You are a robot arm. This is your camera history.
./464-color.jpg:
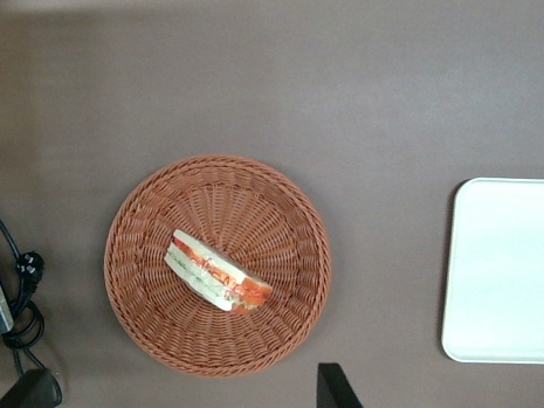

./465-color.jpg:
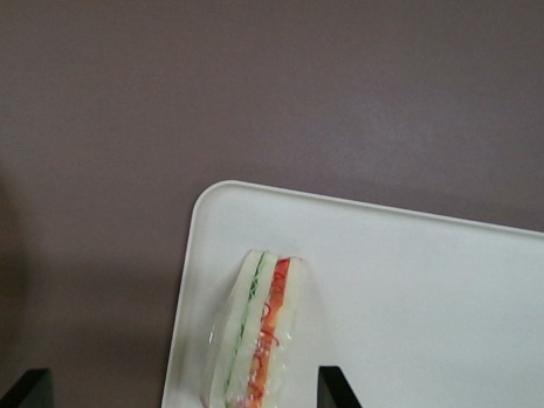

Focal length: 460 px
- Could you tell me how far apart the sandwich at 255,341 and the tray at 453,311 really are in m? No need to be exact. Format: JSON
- {"estimate_m": 0.18}
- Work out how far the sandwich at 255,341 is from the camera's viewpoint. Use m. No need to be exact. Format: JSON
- {"estimate_m": 0.35}
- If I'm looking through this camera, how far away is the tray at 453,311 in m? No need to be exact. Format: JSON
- {"estimate_m": 0.41}
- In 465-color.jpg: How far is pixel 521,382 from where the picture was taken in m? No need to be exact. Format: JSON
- {"estimate_m": 0.41}
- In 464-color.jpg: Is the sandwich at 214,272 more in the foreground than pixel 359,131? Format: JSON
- {"estimate": true}
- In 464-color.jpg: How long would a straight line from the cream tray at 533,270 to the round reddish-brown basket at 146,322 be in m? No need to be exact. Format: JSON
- {"estimate_m": 0.55}
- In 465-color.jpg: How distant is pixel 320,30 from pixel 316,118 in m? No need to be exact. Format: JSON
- {"estimate_m": 0.08}
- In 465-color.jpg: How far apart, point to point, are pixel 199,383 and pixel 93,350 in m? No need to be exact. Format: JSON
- {"estimate_m": 0.10}
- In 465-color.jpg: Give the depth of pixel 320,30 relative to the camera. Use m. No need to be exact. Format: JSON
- {"estimate_m": 0.41}
